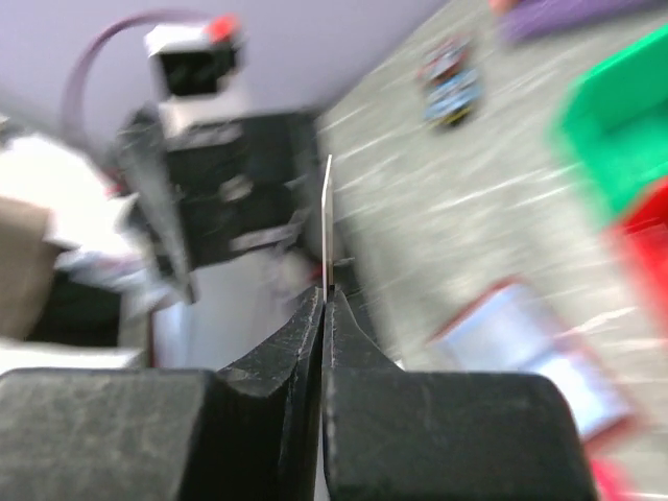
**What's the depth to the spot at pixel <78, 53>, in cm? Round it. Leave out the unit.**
61

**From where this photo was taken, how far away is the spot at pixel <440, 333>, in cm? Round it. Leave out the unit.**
43

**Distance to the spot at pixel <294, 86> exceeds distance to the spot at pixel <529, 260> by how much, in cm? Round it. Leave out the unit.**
30

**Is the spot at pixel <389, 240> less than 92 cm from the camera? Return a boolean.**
true

